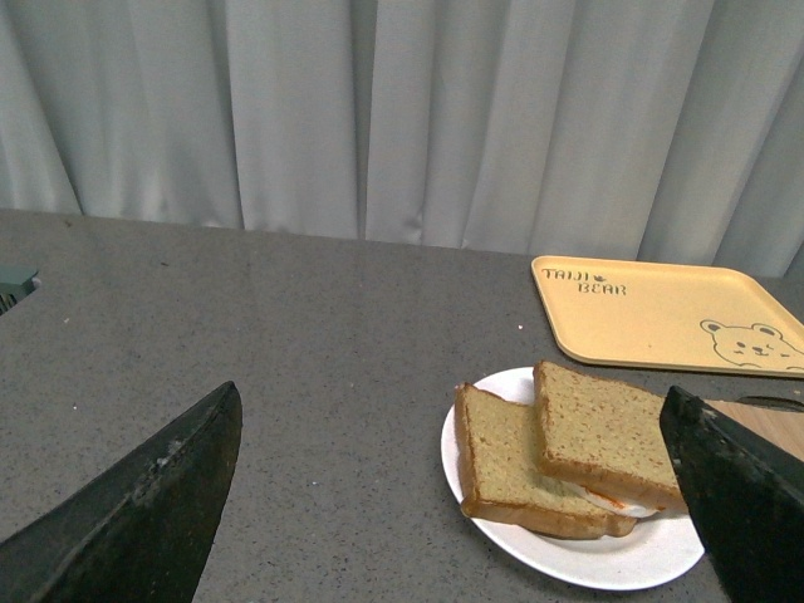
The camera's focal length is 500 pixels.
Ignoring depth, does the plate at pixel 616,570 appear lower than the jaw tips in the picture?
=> yes
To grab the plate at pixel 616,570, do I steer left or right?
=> right
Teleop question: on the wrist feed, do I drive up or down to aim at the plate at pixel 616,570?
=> down
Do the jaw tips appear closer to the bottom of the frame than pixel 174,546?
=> no
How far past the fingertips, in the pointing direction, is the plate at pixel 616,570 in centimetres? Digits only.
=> 11.4
